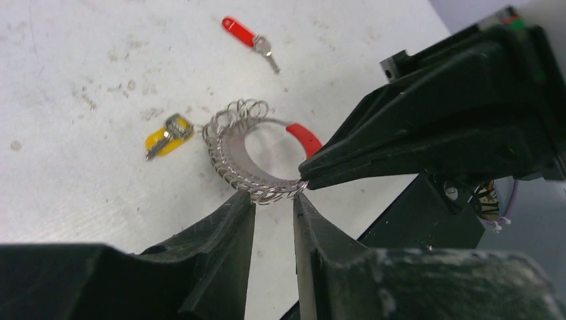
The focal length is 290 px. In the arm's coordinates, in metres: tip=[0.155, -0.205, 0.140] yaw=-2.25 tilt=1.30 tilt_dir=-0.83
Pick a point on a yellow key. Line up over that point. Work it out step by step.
Yellow key: pixel (167, 138)
Spot straight below the gripper: (206, 229)
Gap right in the image ~ -0.045 m
Gap up in the image ~ 0.079 m
Image right, in the arm's axes = (cos(yaw), sin(yaw)) = (cos(-2.25), sin(-2.25)) = (-0.628, -0.778)
Image up, in the arm's axes = (-sin(yaw), cos(yaw)) = (0.778, -0.628)
Move = gap right * image right + gap up * image up = -0.045 * (-0.628, -0.778) + 0.079 * (0.778, -0.628) = (0.090, -0.015) m
New position = tip + move = (0.155, -0.205) + (0.090, -0.015) = (0.245, -0.220) m
Distance to move = sqrt(0.090**2 + (-0.015)**2) = 0.091 m
Lined up before the move (within 0.02 m)? 0.091 >= 0.02, so no
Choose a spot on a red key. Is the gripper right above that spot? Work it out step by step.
Red key: pixel (232, 26)
Spot straight below the gripper: (206, 229)
Gap right in the image ~ 0.005 m
Gap up in the image ~ 0.238 m
Image right, in the arm's axes = (cos(yaw), sin(yaw)) = (cos(-2.25), sin(-2.25)) = (-0.628, -0.778)
Image up, in the arm's axes = (-sin(yaw), cos(yaw)) = (0.778, -0.628)
Move = gap right * image right + gap up * image up = 0.005 * (-0.628, -0.778) + 0.238 * (0.778, -0.628) = (0.182, -0.153) m
New position = tip + move = (0.155, -0.205) + (0.182, -0.153) = (0.337, -0.358) m
Distance to move = sqrt(0.182**2 + (-0.153)**2) = 0.238 m
Lined up (within 0.02 m)? 0.238 >= 0.02, so no
